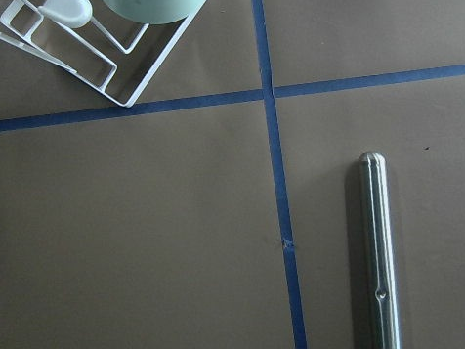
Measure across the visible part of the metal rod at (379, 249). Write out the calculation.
True size ≈ 2.2 cm
Opposite edges: (366, 251), (393, 249)
Size in the image = sqrt((393 - 366)^2 + (251 - 249)^2) = 27 px
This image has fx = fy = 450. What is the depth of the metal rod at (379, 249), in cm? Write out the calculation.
Distance from the camera = focal length * true size / size in the image = 450 * 2.2 / 27 = 36.7 cm
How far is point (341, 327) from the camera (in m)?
0.392
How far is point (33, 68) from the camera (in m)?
0.394
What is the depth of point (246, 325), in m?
0.387
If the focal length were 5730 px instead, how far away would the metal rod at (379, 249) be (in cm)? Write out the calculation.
Distance from the camera = focal length * true size / size in the image = 5730 * 2.2 / 27 = 466.9 cm
